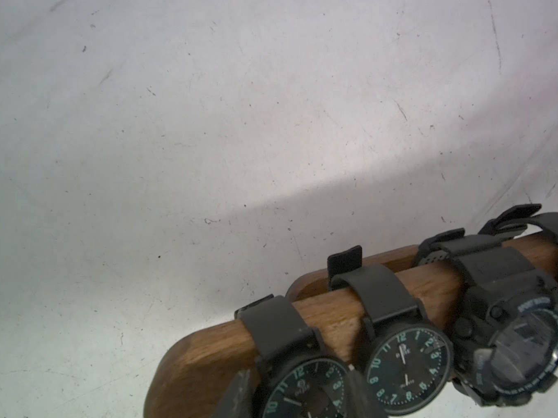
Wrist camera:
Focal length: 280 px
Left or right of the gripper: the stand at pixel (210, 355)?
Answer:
left
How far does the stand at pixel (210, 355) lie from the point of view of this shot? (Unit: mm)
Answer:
96 millimeters
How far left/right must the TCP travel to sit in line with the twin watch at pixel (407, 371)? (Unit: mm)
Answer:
43 millimeters right
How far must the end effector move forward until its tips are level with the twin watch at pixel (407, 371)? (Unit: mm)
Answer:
7 millimeters
